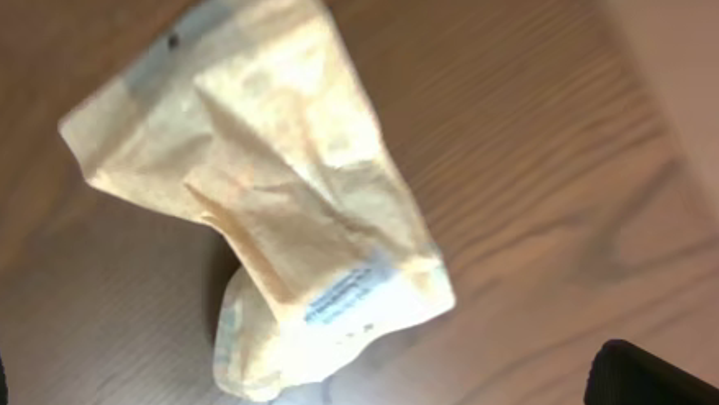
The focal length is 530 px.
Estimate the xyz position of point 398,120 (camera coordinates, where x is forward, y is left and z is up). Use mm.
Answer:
(308, -22, 47)

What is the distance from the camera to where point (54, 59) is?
0.858 ft

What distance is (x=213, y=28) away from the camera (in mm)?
271

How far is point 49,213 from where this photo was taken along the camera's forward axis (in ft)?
0.888

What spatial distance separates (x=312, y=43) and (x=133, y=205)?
13.0 cm

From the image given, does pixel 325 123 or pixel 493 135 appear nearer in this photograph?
pixel 325 123

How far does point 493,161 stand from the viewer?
0.324 meters

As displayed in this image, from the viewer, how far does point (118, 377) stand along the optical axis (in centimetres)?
29.0

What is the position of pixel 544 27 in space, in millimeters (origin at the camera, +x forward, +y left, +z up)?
(320, -107, 102)

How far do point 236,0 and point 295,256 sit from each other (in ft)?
0.456

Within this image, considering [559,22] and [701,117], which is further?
[701,117]

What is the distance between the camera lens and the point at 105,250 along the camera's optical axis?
28.0 centimetres

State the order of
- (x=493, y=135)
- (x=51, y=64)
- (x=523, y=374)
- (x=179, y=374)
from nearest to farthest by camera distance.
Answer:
(x=51, y=64)
(x=179, y=374)
(x=493, y=135)
(x=523, y=374)

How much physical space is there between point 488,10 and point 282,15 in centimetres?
12.0

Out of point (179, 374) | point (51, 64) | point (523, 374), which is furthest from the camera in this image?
point (523, 374)

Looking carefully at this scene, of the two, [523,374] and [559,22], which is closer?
[559,22]

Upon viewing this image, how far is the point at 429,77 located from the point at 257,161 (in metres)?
0.110

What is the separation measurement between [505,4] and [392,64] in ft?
0.247

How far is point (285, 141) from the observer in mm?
278

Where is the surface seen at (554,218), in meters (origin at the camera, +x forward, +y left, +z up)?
(0.338, -0.118, -0.010)

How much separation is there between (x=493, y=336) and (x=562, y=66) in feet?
0.551

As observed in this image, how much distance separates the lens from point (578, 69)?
0.329 m

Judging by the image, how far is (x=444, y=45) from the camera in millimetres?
308
